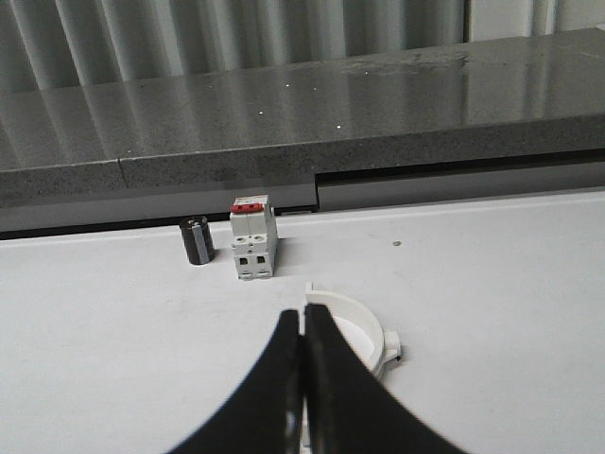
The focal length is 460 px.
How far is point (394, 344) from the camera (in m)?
0.345
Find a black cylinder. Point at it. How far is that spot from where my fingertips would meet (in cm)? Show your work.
Where the fingertips would meet: pixel (311, 343), depth ~ 11.7 cm
Black cylinder: pixel (194, 227), depth ~ 49.3 cm
Ahead = object depth - fingertip depth = 49.3 - 11.7 = 37.6 cm
Right of the fingertips ~ -11.4 cm
Down from the fingertips ~ -2.0 cm
Distance = sqrt(ahead**2 + right**2 + down**2) = sqrt(37.6**2 + (-11.4)**2 + (-2.0)**2) = 39.3 cm
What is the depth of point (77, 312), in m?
0.455
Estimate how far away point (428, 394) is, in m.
0.320
